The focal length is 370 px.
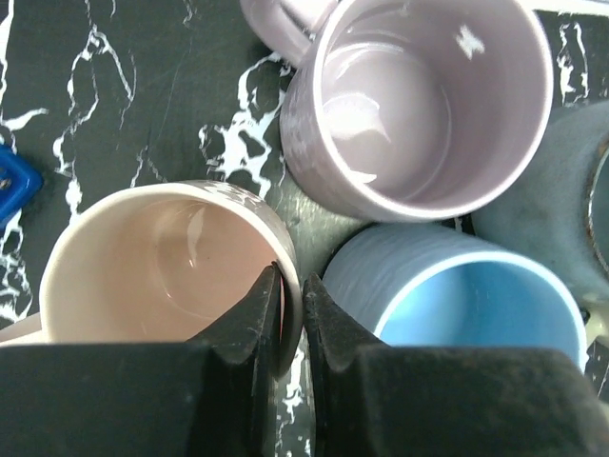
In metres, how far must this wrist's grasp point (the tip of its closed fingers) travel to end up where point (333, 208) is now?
0.060

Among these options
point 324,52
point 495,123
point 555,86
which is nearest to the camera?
point 324,52

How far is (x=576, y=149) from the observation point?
14.6 cm

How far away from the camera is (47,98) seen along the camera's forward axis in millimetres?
196

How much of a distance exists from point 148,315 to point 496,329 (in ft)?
0.573

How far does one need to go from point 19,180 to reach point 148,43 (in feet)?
0.324

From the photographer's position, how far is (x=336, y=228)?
219 mm

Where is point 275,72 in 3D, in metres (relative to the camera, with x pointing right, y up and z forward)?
(-0.012, 0.088, 0.206)

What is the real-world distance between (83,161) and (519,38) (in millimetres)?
212

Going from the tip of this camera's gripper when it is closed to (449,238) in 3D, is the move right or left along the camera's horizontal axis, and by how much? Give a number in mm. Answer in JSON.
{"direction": "right", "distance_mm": 66}

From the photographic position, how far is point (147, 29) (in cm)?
19.8

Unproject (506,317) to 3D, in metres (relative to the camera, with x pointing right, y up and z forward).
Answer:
(0.105, -0.044, 0.186)

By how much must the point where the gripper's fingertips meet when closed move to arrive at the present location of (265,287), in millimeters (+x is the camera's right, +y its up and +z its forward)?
(-8, 1, -30)

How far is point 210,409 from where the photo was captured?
1.44 inches

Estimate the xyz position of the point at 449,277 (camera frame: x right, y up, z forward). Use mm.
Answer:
(89, -27, 218)

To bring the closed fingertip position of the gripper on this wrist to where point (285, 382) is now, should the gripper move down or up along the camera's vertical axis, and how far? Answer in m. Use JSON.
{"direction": "down", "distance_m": 0.073}

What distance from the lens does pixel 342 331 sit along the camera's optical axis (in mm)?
84

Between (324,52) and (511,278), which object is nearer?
(324,52)

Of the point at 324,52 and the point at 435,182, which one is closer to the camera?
the point at 324,52

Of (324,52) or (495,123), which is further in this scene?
(495,123)

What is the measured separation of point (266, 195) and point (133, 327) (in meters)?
0.099

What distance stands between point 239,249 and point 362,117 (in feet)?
0.338

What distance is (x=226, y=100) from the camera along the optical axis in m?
0.205

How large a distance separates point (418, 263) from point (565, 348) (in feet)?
0.237

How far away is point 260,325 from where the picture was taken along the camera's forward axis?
0.088 meters

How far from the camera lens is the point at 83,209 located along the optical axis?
204 mm

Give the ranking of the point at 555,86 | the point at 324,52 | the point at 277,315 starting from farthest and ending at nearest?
the point at 555,86 → the point at 324,52 → the point at 277,315
